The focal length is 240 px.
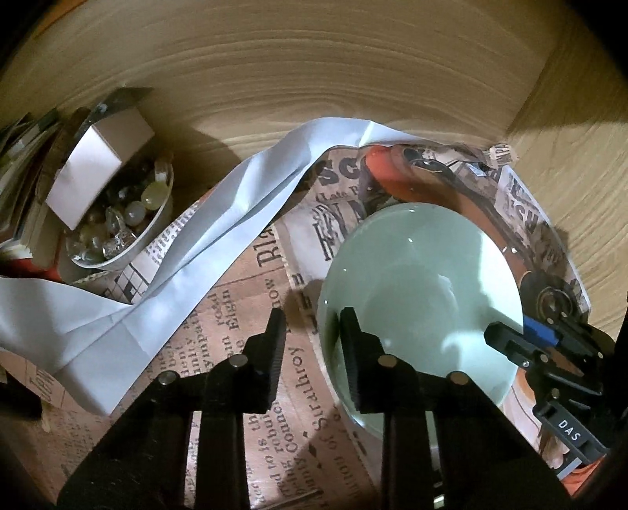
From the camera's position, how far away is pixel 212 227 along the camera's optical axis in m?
0.155

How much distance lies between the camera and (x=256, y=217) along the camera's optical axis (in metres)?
0.174

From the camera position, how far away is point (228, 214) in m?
0.161

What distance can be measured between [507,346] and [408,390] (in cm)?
10.4

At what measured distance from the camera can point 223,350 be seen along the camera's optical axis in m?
0.134

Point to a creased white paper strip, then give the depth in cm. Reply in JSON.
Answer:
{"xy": [220, 219], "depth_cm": 15.7}

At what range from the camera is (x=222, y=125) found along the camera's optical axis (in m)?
0.169

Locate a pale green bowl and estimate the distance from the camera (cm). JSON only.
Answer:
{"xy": [424, 297], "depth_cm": 15.6}

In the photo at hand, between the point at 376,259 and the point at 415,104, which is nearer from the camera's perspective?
the point at 376,259

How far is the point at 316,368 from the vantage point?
136 millimetres

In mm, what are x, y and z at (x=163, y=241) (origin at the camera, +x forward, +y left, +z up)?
(132, 95, 8)

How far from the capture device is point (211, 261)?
154 millimetres

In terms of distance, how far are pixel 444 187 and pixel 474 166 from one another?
3.92 inches

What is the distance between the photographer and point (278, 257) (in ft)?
0.545

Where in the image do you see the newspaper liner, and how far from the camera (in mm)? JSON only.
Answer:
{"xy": [225, 320], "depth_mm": 143}

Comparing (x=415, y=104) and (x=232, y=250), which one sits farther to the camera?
(x=415, y=104)

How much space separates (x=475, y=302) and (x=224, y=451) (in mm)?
177

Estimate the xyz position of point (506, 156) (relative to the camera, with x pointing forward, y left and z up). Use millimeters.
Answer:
(239, -274, 138)

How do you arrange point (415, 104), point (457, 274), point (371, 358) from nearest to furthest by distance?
1. point (371, 358)
2. point (457, 274)
3. point (415, 104)

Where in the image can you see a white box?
[94, 172]

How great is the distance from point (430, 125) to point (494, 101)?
103mm
